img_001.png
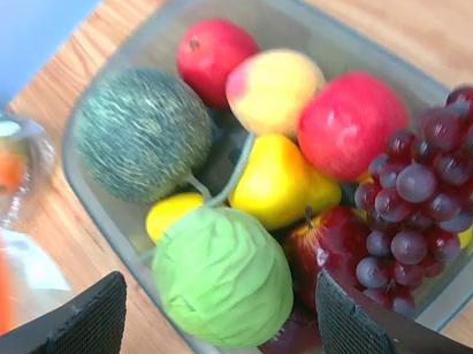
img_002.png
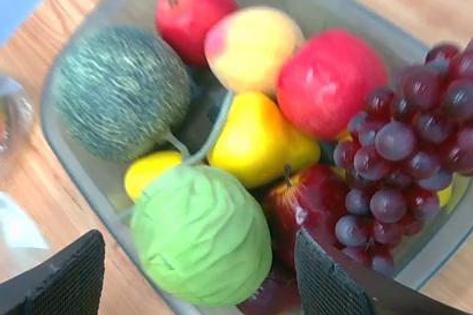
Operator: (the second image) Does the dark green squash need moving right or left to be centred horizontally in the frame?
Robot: right
